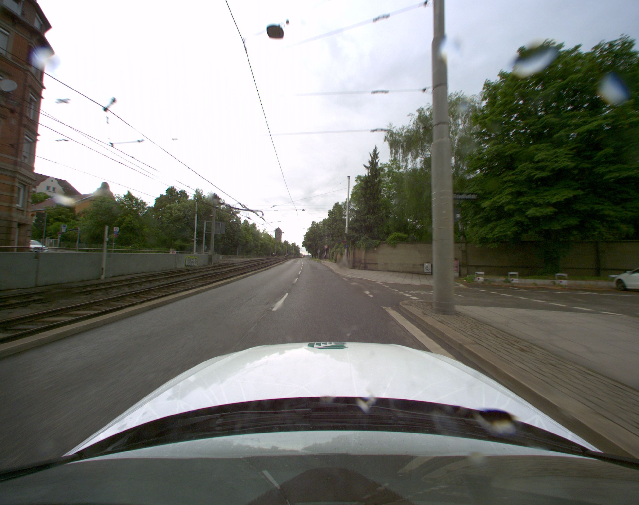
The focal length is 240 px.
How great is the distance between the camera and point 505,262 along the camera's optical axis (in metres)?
19.5

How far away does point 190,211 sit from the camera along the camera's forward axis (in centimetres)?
4509

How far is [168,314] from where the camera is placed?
6.22 m

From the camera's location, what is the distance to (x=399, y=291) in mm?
9874

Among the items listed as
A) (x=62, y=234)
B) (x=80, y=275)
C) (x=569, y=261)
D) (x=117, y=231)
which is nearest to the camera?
(x=80, y=275)

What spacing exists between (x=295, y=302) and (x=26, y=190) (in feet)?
83.1

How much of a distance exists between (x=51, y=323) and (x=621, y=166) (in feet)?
89.7

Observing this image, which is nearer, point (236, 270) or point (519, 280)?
point (519, 280)

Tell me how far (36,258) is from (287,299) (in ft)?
37.3

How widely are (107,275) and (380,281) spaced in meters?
15.8

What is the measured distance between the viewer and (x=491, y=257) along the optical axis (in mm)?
19907

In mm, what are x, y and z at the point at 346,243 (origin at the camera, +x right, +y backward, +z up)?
(2608, -28017, 810)

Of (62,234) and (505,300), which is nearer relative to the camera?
(505,300)

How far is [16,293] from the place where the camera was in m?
8.73

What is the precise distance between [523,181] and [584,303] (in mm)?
10110

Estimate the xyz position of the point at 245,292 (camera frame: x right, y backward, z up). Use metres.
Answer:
(-3.14, -9.54, -1.63)

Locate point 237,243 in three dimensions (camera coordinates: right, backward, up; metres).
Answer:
(-23.48, -64.78, 1.88)

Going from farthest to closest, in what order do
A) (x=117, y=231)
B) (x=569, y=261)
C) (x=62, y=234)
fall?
(x=62, y=234), (x=117, y=231), (x=569, y=261)

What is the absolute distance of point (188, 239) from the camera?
46.0 m

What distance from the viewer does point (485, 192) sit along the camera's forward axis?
1799 cm

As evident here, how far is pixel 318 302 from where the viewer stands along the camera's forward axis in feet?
24.9

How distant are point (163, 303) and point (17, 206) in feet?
67.8

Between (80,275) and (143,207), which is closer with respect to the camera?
(80,275)
